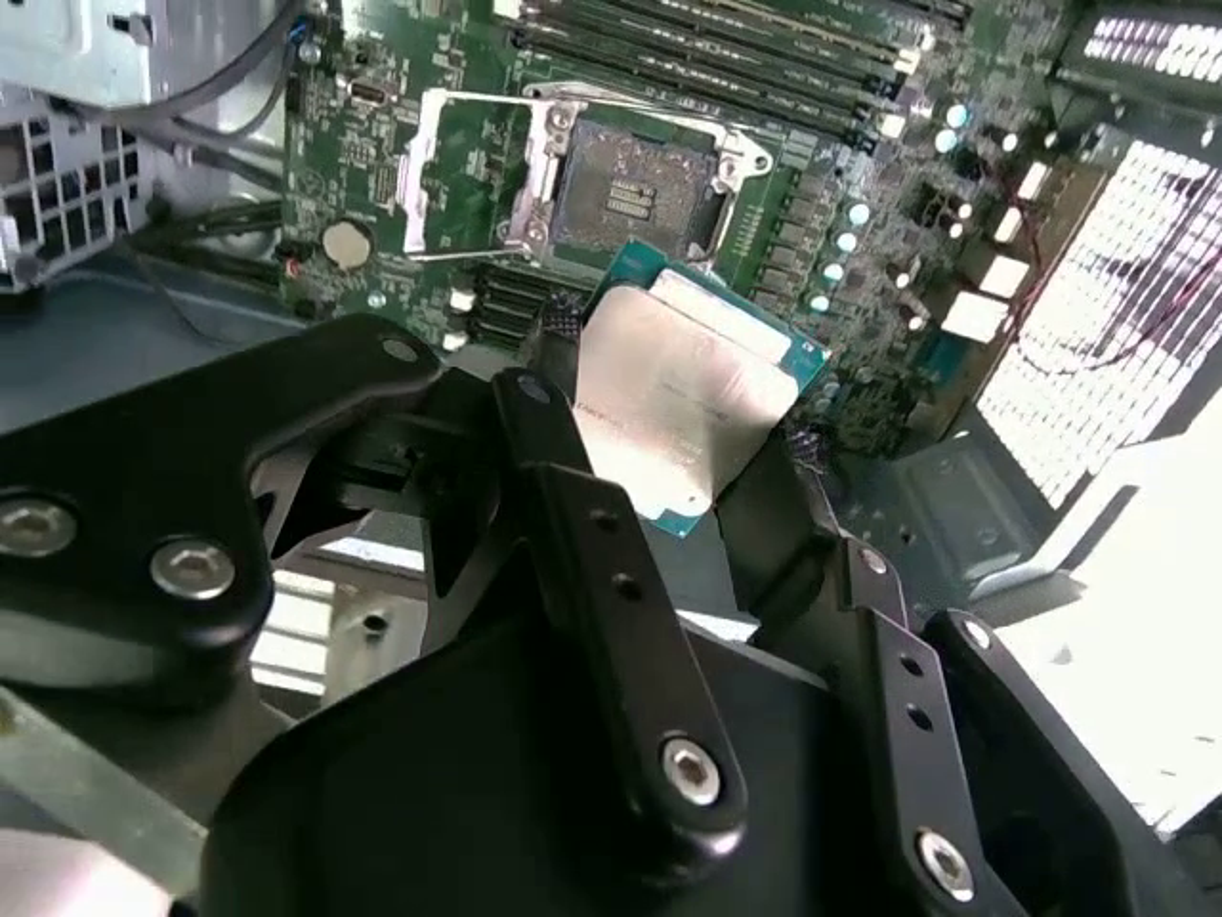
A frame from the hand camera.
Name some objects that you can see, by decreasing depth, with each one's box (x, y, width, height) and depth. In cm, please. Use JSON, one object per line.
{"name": "green computer motherboard", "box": [284, 0, 783, 455], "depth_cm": 31.3}
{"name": "black RAM slot", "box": [519, 23, 336, 118], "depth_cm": 29.6}
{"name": "metal CPU socket bracket", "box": [395, 82, 378, 180], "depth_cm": 29.3}
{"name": "black RAM slot", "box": [561, 4, 312, 111], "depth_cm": 28.6}
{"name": "black RAM slot", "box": [609, 0, 288, 75], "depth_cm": 28.3}
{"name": "perforated metal panel", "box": [0, 84, 151, 210], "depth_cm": 28.1}
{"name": "perforated metal panel", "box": [978, 143, 244, 363], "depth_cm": 24.6}

